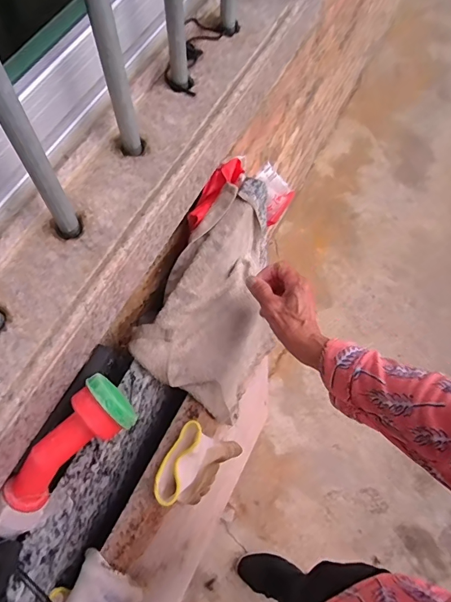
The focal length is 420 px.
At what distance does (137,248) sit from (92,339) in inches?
4.15

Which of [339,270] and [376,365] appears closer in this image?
[376,365]

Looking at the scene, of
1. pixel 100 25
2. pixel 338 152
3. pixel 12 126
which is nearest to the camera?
pixel 12 126

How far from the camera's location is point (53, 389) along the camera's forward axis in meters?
0.39

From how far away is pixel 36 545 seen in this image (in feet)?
1.33

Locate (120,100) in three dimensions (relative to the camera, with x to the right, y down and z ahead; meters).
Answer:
(-0.104, -0.197, 0.413)

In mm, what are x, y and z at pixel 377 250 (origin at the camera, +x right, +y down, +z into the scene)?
(525, -174, 1462)

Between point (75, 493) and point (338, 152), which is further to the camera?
point (338, 152)

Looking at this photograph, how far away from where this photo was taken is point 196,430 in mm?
476

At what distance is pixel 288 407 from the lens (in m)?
1.19

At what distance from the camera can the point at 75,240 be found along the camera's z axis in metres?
0.42

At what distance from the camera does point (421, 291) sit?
4.604 feet

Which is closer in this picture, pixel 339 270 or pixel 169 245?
pixel 169 245

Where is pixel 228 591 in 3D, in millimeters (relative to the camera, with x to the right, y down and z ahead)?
(8, 720, 1013)

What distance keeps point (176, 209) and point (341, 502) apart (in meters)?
0.97

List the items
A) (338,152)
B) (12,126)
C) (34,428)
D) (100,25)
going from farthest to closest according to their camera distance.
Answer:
(338,152) → (34,428) → (100,25) → (12,126)

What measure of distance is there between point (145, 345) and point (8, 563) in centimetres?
25.1

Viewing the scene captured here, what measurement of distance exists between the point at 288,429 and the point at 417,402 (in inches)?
33.45

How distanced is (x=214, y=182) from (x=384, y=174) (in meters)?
1.25

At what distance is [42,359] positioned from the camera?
0.36 meters

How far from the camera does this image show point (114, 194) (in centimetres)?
44.2

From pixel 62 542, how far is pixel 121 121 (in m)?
0.45

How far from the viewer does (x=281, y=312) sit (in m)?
0.47
